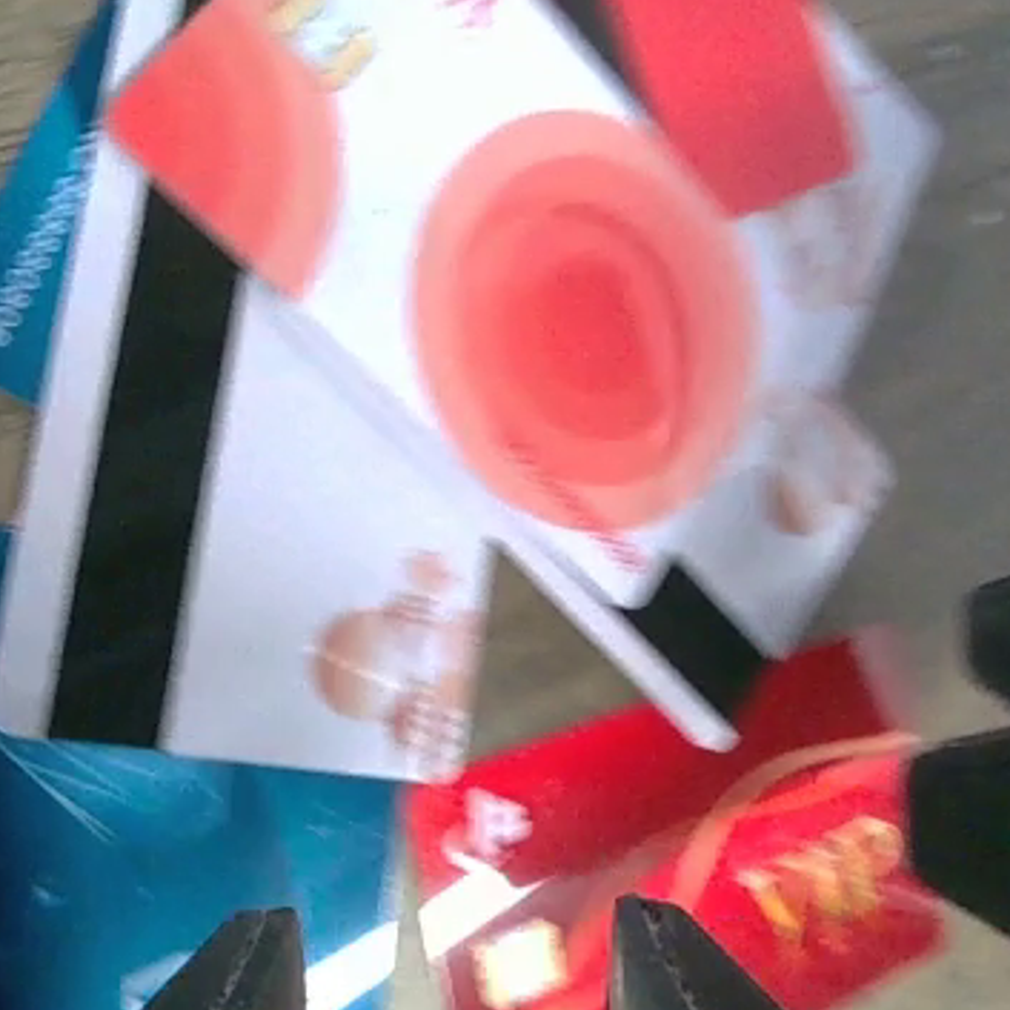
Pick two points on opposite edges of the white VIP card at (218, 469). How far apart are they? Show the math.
Physical size: about 5.0 cm
Edge pixels: (35, 433), (461, 518)
Size in the image = sqrt((461 - 35)^2 + (518 - 433)^2) = 434 px
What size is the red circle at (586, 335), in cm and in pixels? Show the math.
Physical size: about 5.4 cm
Edge pixels: (586, 113), (586, 527)
Size in the image = 527 - 113 = 414 px
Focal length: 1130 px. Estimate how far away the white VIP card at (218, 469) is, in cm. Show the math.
Depth = focal length * physical size / size in the image = 1130 * 5.0 / 434 = 13.0 cm
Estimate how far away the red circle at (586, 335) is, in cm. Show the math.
Depth = focal length * physical size / size in the image = 1130 * 5.4 / 414 = 14.7 cm
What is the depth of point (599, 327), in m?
0.146
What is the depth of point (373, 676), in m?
0.131
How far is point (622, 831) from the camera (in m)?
0.148
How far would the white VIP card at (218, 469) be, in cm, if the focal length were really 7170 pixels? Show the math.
Depth = focal length * physical size / size in the image = 7170 * 5.0 / 434 = 82.6 cm
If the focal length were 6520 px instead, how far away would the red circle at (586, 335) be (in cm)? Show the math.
Depth = focal length * physical size / size in the image = 6520 * 5.4 / 414 = 85.0 cm
